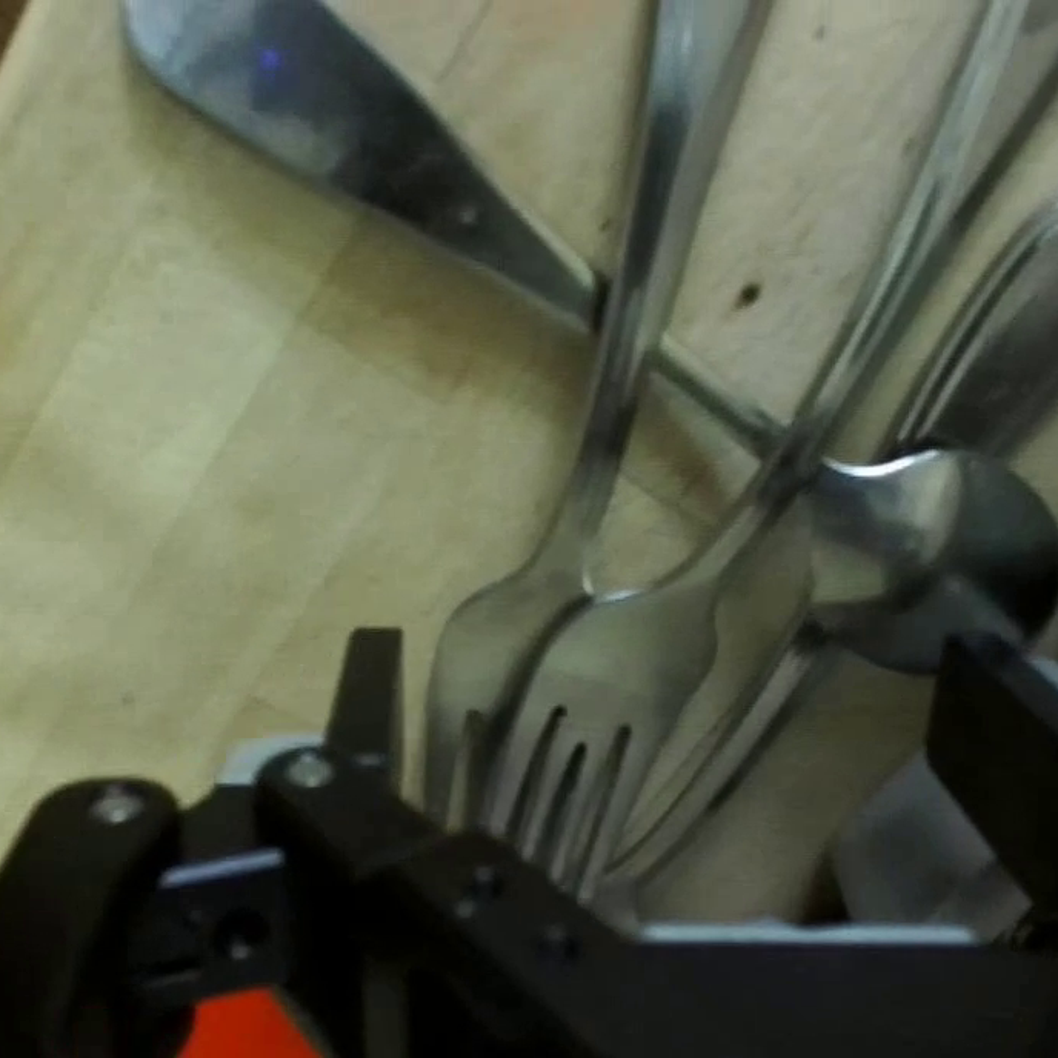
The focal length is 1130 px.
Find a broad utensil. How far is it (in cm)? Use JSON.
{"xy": [266, 63], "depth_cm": 13.4}
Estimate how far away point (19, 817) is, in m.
0.180
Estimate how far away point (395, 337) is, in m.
0.153
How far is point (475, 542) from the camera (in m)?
0.167
